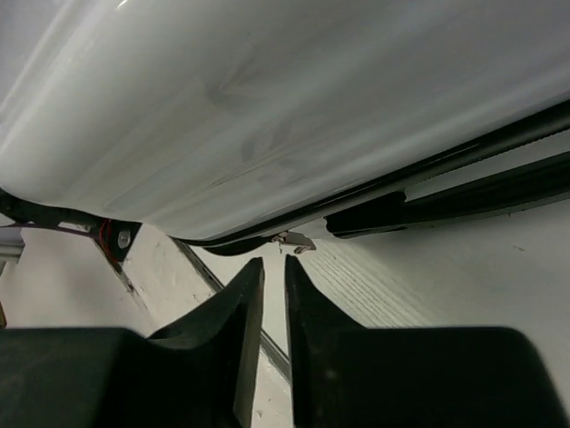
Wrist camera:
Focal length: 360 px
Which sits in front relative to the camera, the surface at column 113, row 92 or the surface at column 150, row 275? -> The surface at column 113, row 92
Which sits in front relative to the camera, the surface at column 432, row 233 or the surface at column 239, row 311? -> The surface at column 239, row 311
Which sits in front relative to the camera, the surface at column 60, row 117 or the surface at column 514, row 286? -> The surface at column 60, row 117
